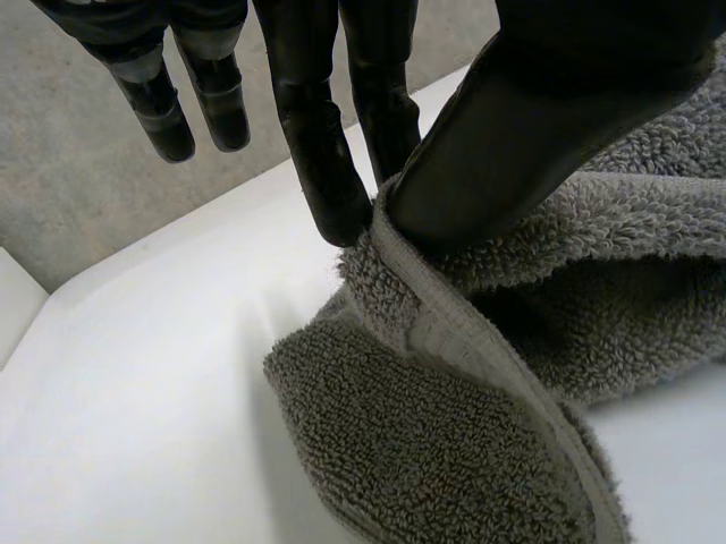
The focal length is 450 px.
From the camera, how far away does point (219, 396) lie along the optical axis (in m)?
0.297

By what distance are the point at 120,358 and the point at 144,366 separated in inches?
1.43

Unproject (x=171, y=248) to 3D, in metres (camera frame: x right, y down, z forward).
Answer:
(-0.229, -0.032, 0.530)

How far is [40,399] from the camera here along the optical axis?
36.6cm

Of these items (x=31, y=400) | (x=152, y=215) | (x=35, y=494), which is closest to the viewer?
(x=35, y=494)

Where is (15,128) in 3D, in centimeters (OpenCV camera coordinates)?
(-41.6, -17.6, 52.6)

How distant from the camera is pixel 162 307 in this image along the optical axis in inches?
16.34

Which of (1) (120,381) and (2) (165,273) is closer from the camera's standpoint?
(1) (120,381)

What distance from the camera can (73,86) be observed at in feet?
1.732

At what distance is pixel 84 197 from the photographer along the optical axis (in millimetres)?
578

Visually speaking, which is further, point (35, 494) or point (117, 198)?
point (117, 198)

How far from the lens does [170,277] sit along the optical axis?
46.2 cm

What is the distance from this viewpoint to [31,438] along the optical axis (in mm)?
330

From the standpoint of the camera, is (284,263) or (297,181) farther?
(297,181)

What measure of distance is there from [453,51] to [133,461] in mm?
659

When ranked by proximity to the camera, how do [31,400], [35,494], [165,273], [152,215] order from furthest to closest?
[152,215], [165,273], [31,400], [35,494]

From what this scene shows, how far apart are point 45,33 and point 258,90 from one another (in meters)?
0.240

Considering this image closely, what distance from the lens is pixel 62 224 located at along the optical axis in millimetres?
582

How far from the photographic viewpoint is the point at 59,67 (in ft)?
1.698

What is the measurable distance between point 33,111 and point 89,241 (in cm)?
16.9

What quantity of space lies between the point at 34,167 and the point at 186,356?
393 mm

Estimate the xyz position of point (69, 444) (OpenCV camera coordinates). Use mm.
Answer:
(-206, 119, 309)

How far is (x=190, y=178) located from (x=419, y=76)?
0.365 meters
